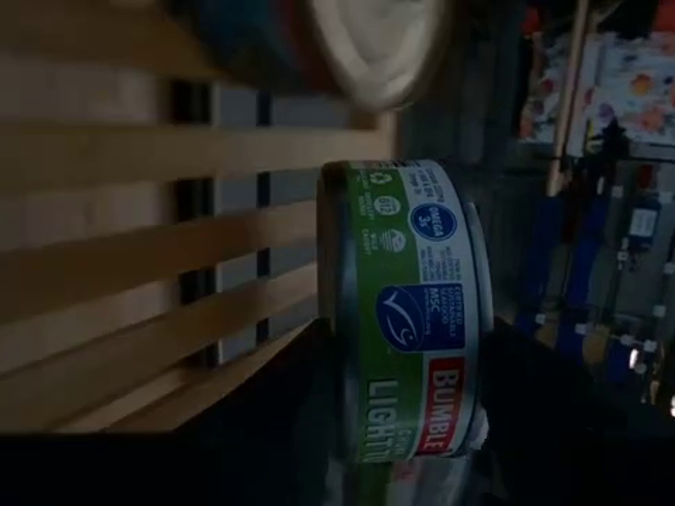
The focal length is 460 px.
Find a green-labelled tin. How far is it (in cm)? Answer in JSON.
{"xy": [405, 286], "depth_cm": 9.2}
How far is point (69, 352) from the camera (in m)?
0.11
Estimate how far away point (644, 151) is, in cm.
333.7
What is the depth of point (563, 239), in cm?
391.7
